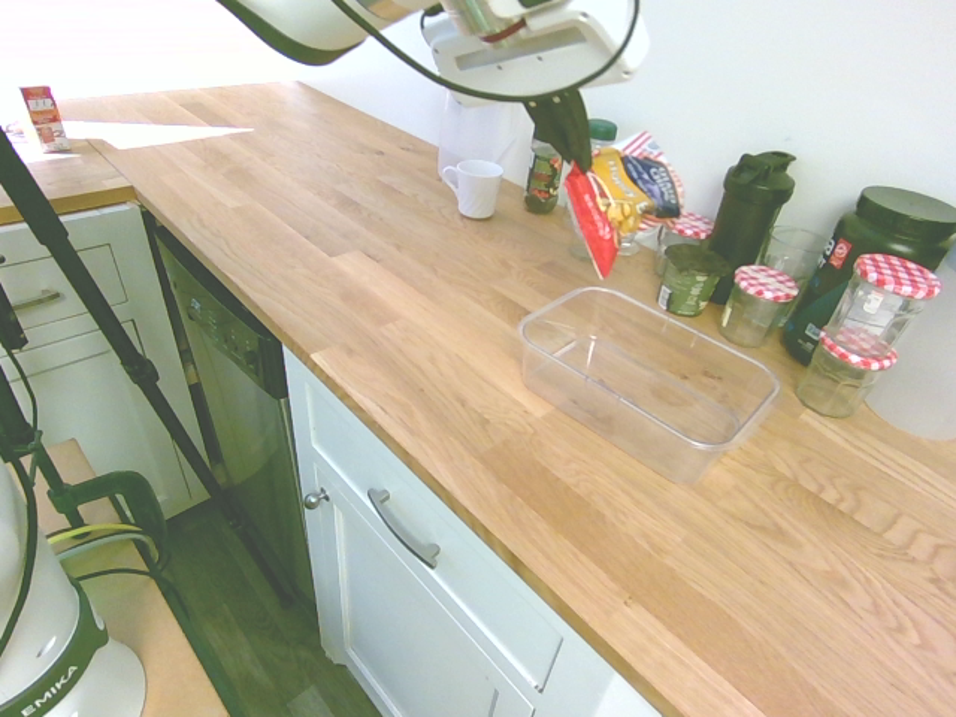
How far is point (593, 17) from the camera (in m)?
0.42
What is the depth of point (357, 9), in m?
0.38
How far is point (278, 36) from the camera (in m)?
0.41
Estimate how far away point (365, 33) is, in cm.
41.0
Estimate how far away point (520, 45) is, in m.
0.48
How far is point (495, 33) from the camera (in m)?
0.47
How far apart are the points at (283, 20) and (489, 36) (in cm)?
16.3
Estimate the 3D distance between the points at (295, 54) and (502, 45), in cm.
17.2
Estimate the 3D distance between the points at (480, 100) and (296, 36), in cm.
19.7
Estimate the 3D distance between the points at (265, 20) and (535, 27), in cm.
20.1
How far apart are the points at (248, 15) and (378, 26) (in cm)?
9.2
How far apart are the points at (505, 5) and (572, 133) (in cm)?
13.9
